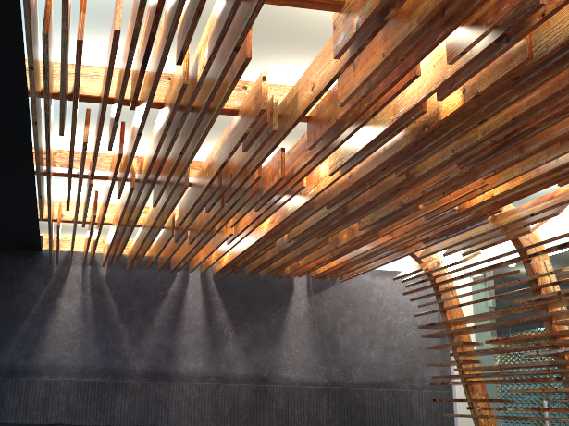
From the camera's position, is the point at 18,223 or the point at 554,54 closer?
the point at 554,54

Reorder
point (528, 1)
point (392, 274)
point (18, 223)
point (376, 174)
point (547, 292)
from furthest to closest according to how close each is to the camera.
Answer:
point (392, 274)
point (18, 223)
point (547, 292)
point (376, 174)
point (528, 1)

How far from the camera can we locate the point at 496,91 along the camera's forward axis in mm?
3725

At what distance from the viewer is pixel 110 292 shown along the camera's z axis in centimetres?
895

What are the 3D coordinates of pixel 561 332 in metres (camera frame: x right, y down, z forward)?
(1.99, 0.84, 6.14)

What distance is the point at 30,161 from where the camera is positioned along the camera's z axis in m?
5.29

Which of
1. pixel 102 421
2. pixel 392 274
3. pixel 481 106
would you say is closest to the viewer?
pixel 481 106

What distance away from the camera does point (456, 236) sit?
7.22 m

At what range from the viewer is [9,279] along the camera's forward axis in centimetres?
869

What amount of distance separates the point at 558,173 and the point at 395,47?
2202 millimetres

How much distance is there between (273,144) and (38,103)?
1.30 metres

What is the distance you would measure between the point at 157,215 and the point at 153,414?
3289 mm

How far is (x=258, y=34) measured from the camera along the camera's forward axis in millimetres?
4603

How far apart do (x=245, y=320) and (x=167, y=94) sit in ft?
17.7

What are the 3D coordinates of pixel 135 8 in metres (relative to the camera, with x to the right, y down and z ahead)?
(-0.58, -0.79, 3.06)

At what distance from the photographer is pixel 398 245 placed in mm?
7365

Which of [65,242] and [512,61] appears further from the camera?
[65,242]

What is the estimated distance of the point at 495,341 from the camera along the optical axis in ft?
23.0

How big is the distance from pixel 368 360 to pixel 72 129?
6.08 m

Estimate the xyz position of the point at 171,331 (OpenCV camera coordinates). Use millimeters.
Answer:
(-1246, 1291, 9043)

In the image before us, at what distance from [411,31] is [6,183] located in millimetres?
3763

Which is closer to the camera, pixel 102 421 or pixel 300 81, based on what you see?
pixel 300 81

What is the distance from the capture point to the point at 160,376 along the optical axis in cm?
891
